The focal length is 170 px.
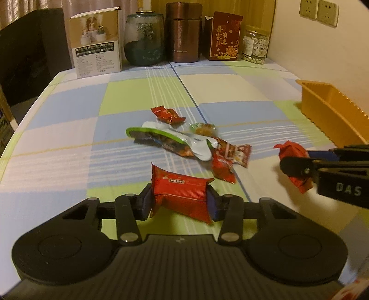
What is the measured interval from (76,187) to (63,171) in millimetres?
39

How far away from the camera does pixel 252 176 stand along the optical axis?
0.650 ft

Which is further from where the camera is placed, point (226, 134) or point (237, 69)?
point (237, 69)

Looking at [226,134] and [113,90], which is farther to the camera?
[113,90]

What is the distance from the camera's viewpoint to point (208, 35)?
463 mm

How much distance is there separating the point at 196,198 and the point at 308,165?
10.5 centimetres

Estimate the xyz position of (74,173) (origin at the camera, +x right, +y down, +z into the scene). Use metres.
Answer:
(-0.133, 0.035, 0.188)

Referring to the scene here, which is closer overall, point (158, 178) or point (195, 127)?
point (158, 178)

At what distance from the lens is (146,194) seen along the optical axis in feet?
0.38

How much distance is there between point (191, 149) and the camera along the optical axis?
20.1 cm

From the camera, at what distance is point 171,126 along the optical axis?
10.40 inches

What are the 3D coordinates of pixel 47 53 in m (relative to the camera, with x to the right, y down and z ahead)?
(-0.508, -0.354, 0.449)

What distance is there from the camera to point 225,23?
0.42 m

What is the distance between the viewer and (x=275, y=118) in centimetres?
29.1

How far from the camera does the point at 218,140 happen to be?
0.22 meters

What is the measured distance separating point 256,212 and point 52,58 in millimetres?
767

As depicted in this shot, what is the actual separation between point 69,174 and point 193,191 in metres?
0.16
